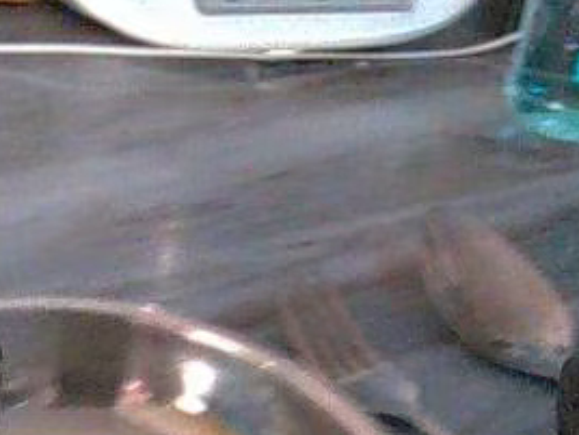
how much further is the surface at (113, 254) than the surface at (422, 375) from the cam -> 47 millimeters
Depth estimate for the surface at (279, 135), please. -> 415 millimeters
Find how much deeper the surface at (11, 11) is than the surface at (439, 384) in this image. -> 295 millimeters
what depth is the surface at (130, 254) at -> 302 millimeters
